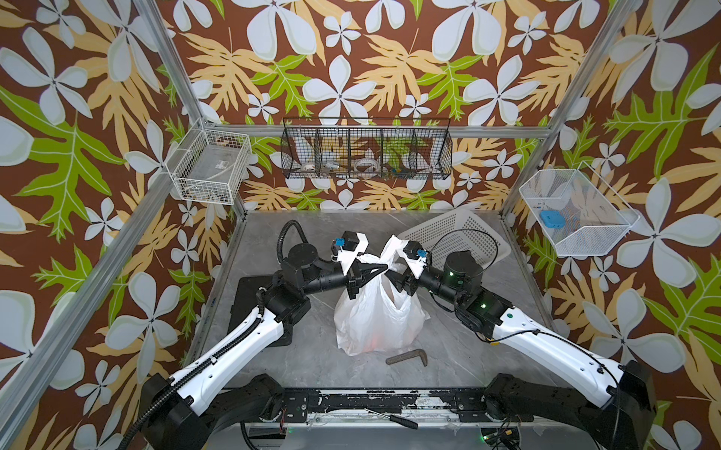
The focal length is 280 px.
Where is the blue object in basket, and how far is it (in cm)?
(552, 219), 84.1 cm
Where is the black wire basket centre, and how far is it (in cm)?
(331, 147), 100.9 cm
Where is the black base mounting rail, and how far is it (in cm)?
(470, 399), 77.6 cm
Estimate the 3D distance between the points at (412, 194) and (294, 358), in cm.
79.3
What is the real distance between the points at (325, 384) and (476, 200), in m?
0.971
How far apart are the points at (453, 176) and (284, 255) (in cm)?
85.4
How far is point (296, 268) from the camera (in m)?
0.505
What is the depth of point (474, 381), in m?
0.802
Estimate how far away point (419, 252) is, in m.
0.566
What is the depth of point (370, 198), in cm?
122.0
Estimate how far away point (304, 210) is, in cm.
127.2
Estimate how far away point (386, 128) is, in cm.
92.5
